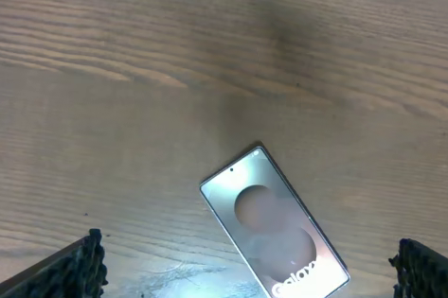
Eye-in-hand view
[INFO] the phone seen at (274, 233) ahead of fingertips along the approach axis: 16.8 cm
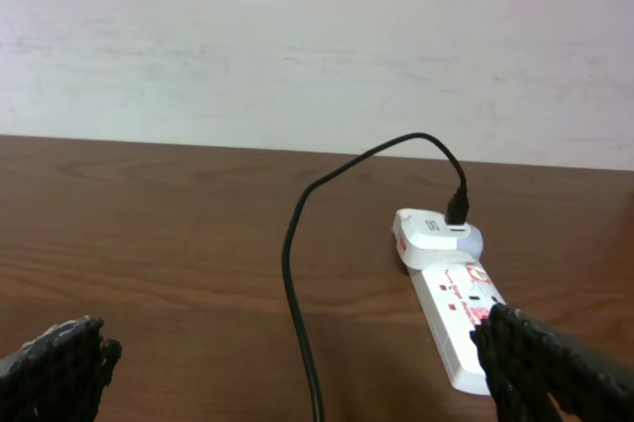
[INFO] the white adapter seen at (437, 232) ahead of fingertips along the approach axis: 24.7 cm
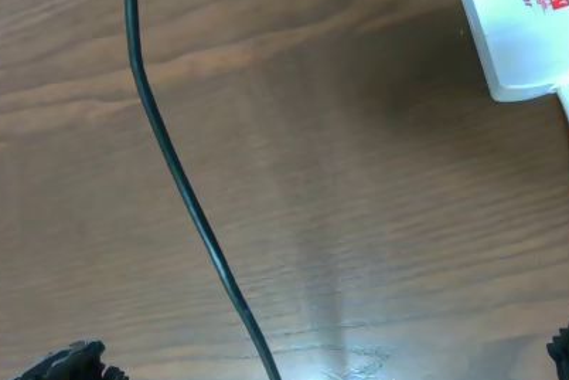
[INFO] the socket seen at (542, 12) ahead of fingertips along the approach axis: 16.3 cm
